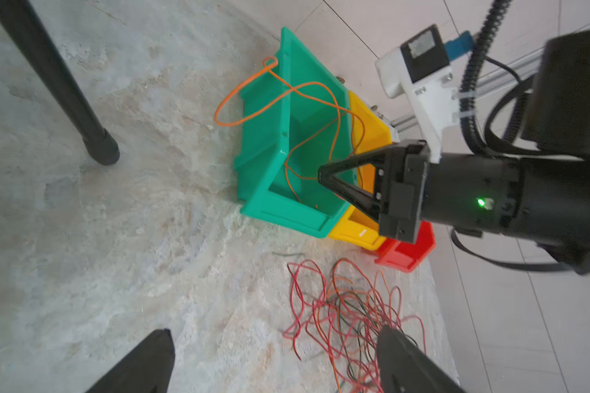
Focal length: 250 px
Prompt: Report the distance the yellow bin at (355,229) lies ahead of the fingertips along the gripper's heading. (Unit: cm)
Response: 21.8

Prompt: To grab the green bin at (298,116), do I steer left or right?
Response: right

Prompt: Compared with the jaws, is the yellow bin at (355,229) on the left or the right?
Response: right

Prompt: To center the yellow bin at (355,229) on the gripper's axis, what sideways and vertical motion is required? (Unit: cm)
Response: right 10.6; down 10.3

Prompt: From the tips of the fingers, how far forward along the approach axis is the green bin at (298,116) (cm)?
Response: 31.0

